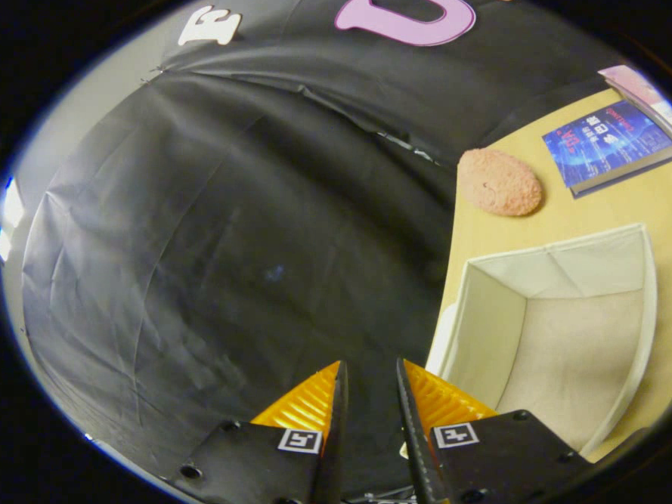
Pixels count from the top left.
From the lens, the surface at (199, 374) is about 40.6 centimetres away.
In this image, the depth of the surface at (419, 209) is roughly 70.6 centimetres.
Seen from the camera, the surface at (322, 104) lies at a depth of 67.6 centimetres.
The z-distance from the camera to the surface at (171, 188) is 49.8 centimetres.
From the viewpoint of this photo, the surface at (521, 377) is 21.8 centimetres away.
